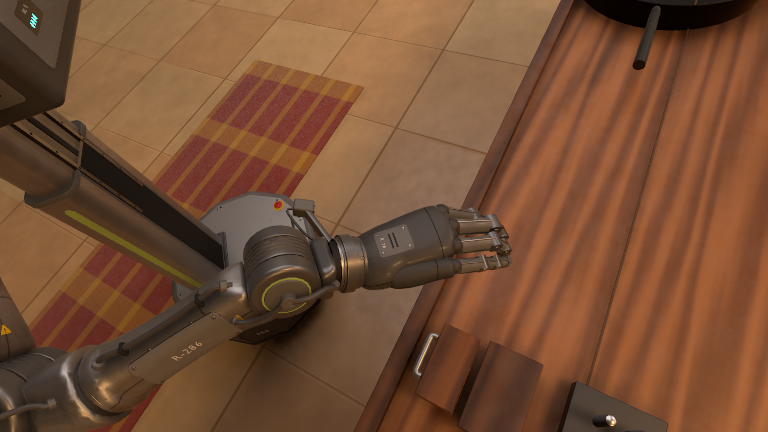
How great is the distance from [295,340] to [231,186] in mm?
888

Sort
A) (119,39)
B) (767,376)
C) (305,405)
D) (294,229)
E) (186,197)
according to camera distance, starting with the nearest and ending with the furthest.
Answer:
(294,229), (767,376), (305,405), (186,197), (119,39)

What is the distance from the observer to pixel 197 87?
2.463 m

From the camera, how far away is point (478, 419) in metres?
0.552

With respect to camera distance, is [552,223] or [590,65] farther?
[590,65]

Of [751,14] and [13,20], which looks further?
[751,14]

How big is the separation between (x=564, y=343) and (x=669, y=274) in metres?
0.214

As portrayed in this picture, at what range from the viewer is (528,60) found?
208.9cm

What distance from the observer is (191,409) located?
1.528 m

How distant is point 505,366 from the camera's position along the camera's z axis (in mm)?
578

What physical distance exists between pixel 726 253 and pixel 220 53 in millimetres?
2772

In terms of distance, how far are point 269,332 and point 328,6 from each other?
2160 millimetres

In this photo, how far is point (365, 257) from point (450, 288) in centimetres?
32.4

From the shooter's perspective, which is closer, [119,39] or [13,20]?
[13,20]

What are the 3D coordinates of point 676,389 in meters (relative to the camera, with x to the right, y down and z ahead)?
(0.427, 0.253, 0.579)

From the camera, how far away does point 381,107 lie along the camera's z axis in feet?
6.927

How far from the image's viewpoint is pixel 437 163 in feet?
6.155

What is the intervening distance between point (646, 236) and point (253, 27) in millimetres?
2717

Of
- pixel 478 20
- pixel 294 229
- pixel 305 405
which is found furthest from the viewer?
pixel 478 20

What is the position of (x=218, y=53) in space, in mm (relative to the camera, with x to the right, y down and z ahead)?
(-1084, -1064, 2594)

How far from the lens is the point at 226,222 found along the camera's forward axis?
1602mm

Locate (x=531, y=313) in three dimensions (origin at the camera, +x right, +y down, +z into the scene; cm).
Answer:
(24.7, 16.4, 66.5)

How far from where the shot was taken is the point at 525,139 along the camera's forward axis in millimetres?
833
